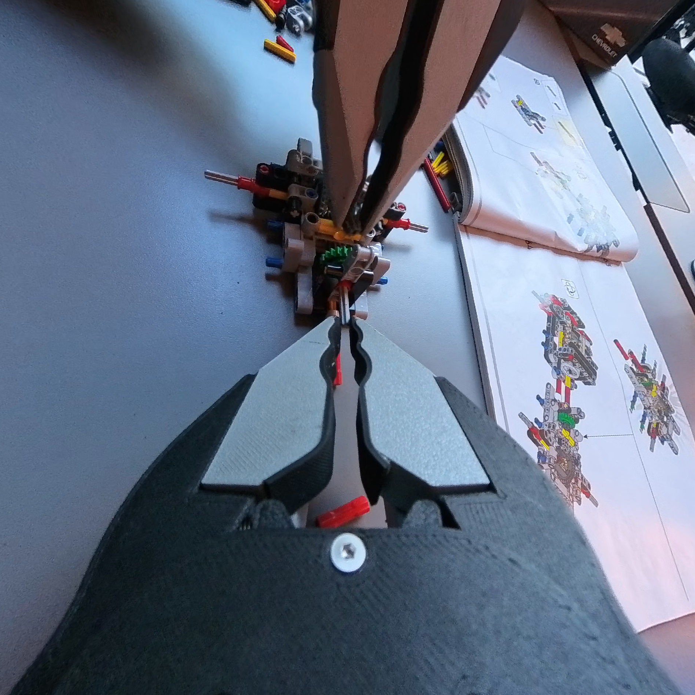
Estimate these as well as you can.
The range from the camera to the spot at (403, 148) is 5.2 inches.
The range from the camera to the spot at (284, 244) is 6.0 inches.
The range from the camera to the spot at (529, 319) is 8.5 inches.
